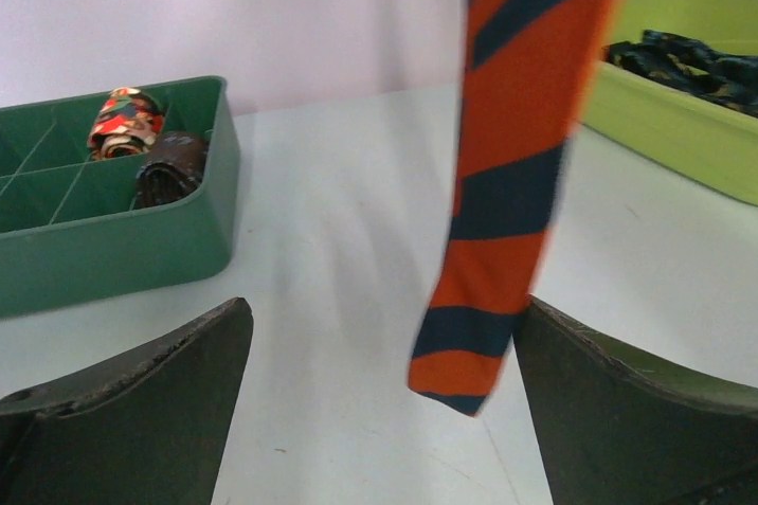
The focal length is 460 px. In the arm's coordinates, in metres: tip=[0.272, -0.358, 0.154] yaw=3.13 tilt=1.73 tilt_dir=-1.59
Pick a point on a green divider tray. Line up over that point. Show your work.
Green divider tray: pixel (46, 242)
Where the gripper would land: (395, 483)
Error right in the picture: about -0.235 m
Error up in the picture: about 0.138 m
Picture right, in the arm's axes = (cos(yaw), sin(yaw)) = (cos(3.13), sin(3.13)) = (-1.000, 0.012)
Picture up, in the arm's axes = (-sin(yaw), cos(yaw)) = (-0.012, -1.000)
Move = error right * picture right + error up * picture up = -0.235 * (-1.000, 0.012) + 0.138 * (-0.012, -1.000) = (0.233, -0.141) m
Goal = tip + move = (0.272, -0.358) + (0.233, -0.141) = (0.505, -0.499) m
Length of the move = sqrt(0.233^2 + (-0.141)^2) = 0.272 m
Lined up to begin with (within 0.02 m)? 0.272 >= 0.02, so no
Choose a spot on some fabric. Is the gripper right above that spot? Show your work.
Fabric: pixel (170, 174)
Where the gripper would land: (395, 483)
Error right in the picture: about -0.157 m
Error up in the picture: about 0.189 m
Picture right, in the arm's axes = (cos(yaw), sin(yaw)) = (cos(3.13), sin(3.13)) = (-1.000, 0.012)
Picture up, in the arm's axes = (-sin(yaw), cos(yaw)) = (-0.012, -1.000)
Move = error right * picture right + error up * picture up = -0.157 * (-1.000, 0.012) + 0.189 * (-0.012, -1.000) = (0.155, -0.191) m
Goal = tip + move = (0.272, -0.358) + (0.155, -0.191) = (0.427, -0.549) m
Length of the move = sqrt(0.155^2 + (-0.191)^2) = 0.246 m
Lined up (within 0.02 m)? 0.246 >= 0.02, so no
